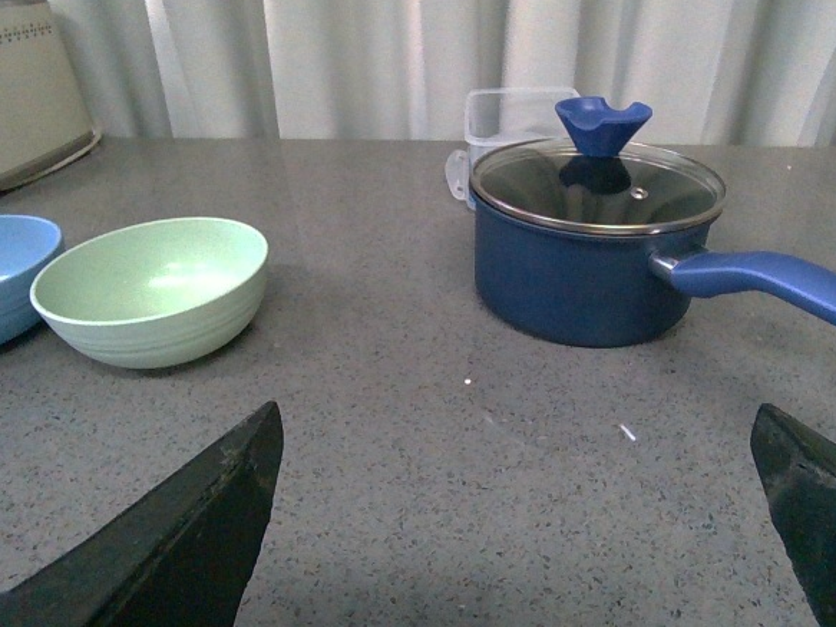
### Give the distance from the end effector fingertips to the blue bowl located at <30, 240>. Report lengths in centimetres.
44

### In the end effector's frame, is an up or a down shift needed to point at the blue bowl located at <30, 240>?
down

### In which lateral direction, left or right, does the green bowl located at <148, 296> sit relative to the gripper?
left

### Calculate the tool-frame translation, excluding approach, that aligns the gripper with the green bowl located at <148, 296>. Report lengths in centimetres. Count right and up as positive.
-23, -14

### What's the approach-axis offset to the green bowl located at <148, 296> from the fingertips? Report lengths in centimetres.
27

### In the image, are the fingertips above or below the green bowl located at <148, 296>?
below

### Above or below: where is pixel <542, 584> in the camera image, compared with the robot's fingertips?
below

